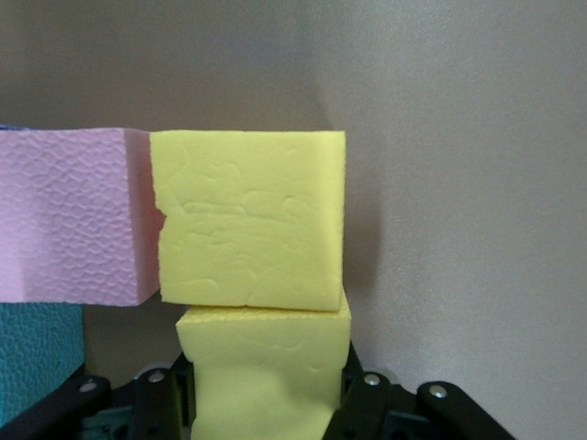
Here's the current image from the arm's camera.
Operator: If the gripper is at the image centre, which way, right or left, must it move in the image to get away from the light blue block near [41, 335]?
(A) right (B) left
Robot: A
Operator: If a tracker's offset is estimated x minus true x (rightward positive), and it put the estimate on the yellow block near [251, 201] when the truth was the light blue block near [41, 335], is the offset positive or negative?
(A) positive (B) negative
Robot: A
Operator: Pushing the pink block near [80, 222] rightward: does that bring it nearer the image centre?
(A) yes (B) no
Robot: A
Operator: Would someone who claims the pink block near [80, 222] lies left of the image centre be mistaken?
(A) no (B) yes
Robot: A
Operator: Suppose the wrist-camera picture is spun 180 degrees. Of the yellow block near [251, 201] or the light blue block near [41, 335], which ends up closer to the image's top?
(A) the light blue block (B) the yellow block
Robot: A
